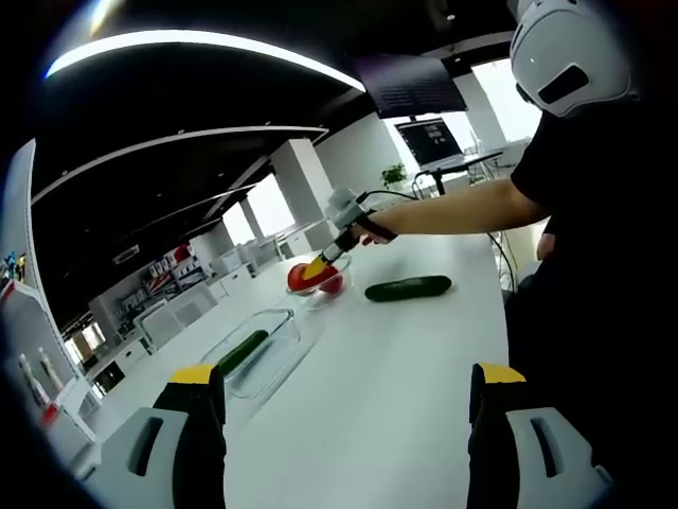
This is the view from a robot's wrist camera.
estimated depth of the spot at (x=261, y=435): 8 inches
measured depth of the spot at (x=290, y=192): 174 inches
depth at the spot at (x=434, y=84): 31 inches
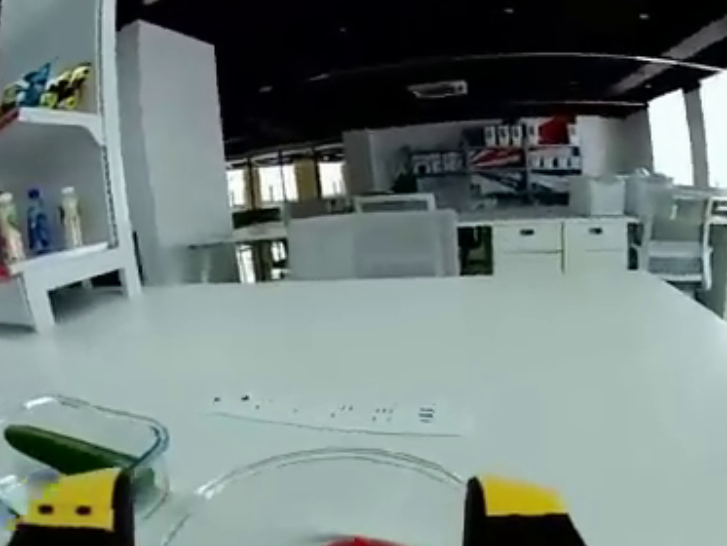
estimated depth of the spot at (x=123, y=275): 40 inches
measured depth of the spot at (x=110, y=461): 10 inches
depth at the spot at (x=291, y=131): 252 inches
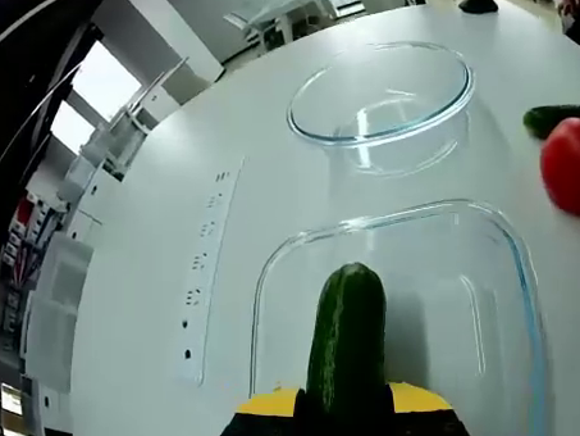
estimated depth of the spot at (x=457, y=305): 5 inches
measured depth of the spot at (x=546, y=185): 5 inches
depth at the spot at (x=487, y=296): 5 inches
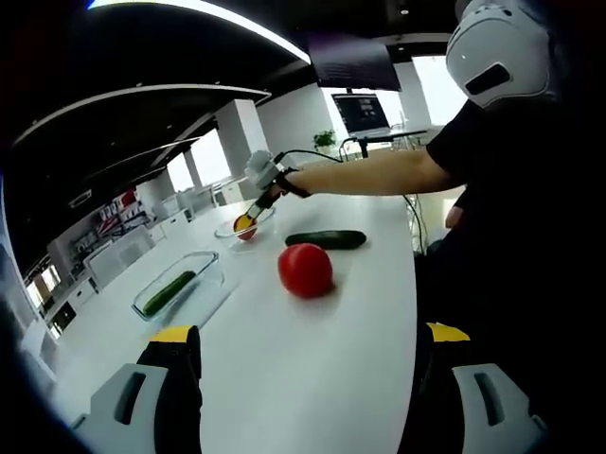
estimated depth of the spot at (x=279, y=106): 177 inches
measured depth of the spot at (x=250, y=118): 150 inches
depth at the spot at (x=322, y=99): 160 inches
